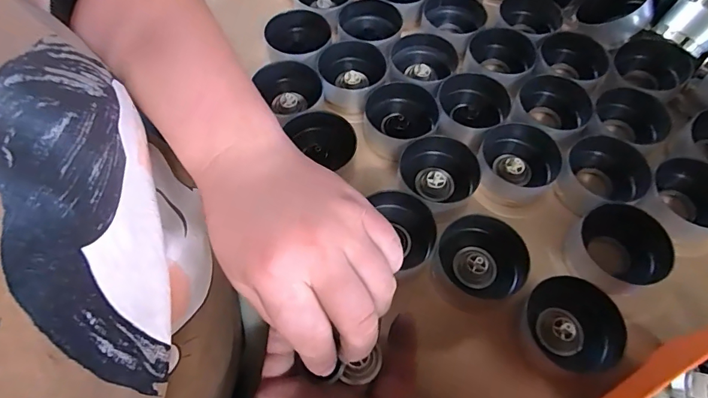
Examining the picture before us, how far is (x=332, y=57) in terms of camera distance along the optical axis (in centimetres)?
40.1

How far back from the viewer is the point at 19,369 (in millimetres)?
144

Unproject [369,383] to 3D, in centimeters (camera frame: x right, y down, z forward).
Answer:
(1.0, 11.5, 26.0)

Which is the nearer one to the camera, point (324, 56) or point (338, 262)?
point (338, 262)

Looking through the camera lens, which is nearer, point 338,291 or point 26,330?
point 26,330

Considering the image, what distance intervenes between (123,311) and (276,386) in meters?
0.104

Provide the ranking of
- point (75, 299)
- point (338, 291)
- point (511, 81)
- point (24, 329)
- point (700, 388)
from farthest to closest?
1. point (511, 81)
2. point (700, 388)
3. point (338, 291)
4. point (75, 299)
5. point (24, 329)

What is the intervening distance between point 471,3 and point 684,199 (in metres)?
0.270

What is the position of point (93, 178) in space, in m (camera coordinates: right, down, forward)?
(-0.117, -0.009, 0.186)

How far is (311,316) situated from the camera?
205 millimetres

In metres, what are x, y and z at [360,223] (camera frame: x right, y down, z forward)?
(0.003, 0.013, 0.221)

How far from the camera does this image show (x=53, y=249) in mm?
164

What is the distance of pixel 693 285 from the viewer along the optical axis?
31.6cm

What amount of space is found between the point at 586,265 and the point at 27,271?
32.3 cm

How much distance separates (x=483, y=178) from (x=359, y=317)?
0.597 ft

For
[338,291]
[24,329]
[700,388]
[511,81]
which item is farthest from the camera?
[511,81]

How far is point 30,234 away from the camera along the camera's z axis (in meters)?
0.160

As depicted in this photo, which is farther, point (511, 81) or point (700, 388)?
point (511, 81)

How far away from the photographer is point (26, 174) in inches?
6.39

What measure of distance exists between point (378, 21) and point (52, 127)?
34.0cm

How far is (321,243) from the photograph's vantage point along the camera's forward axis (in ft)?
0.664

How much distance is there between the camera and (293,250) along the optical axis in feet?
0.647

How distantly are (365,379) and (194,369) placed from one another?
10.2 cm
